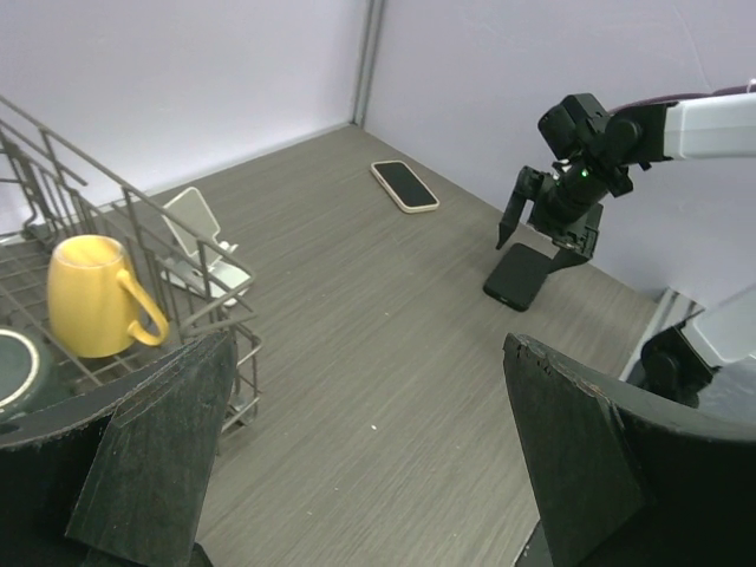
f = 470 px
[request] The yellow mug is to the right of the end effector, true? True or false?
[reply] false
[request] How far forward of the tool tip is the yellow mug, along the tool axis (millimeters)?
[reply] about 184 millimeters
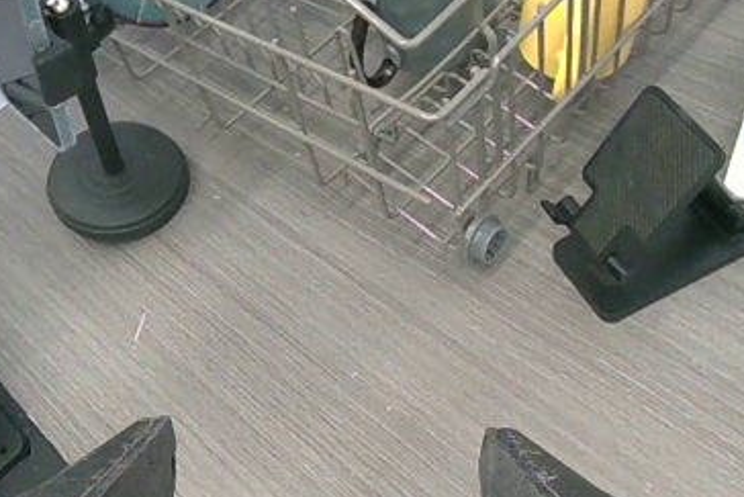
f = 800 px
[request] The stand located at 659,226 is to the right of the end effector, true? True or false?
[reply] true
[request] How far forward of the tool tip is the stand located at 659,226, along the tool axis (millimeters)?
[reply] about 255 millimeters
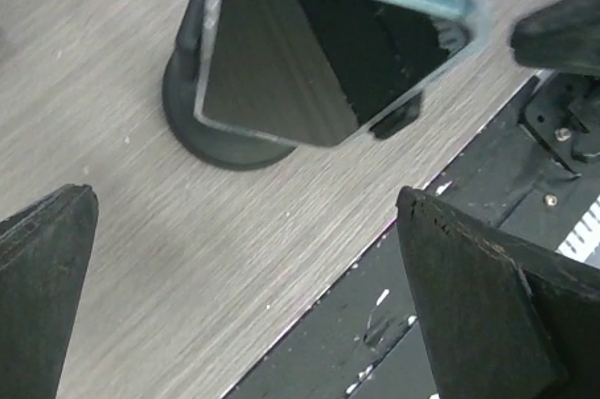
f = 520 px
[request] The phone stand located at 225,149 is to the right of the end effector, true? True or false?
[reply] false
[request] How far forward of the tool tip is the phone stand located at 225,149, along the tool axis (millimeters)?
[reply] about 140 millimeters
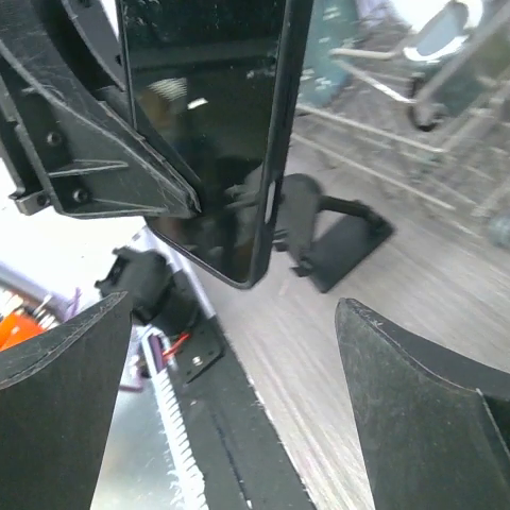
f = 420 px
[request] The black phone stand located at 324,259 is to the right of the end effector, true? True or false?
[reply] true
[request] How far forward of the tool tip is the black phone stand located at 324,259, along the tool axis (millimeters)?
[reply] about 241 millimeters
